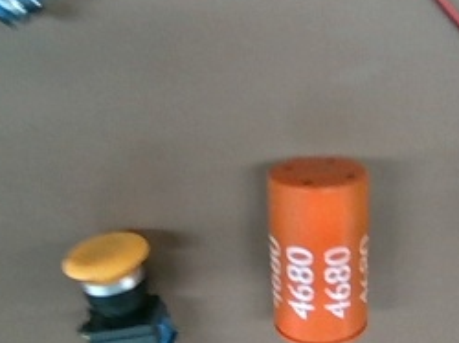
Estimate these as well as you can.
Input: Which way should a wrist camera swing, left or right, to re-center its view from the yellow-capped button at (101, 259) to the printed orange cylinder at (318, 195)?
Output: right
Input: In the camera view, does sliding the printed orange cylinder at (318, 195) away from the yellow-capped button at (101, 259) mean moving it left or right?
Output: right
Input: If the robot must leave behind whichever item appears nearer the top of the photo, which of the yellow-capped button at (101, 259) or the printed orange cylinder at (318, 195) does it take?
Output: the yellow-capped button
